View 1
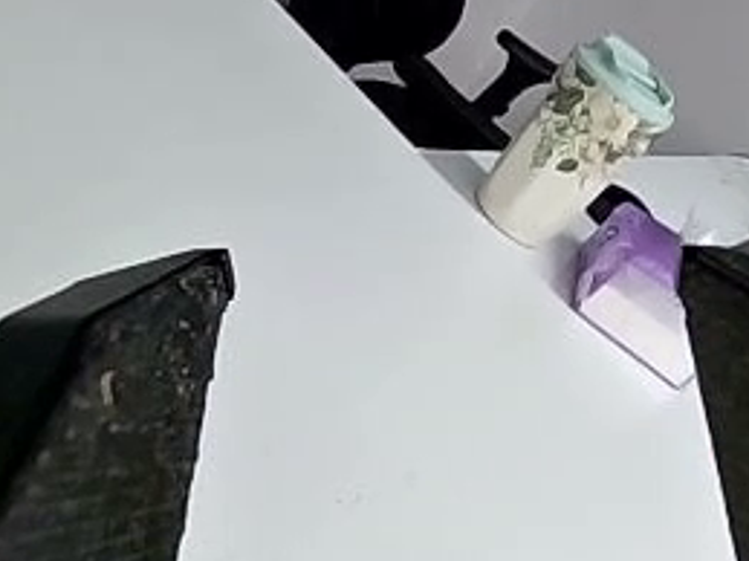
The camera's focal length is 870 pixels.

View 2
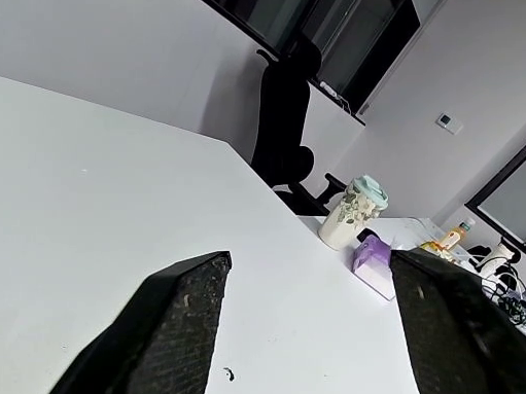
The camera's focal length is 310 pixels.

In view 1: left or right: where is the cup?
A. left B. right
B
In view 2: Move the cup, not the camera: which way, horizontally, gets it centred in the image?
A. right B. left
B
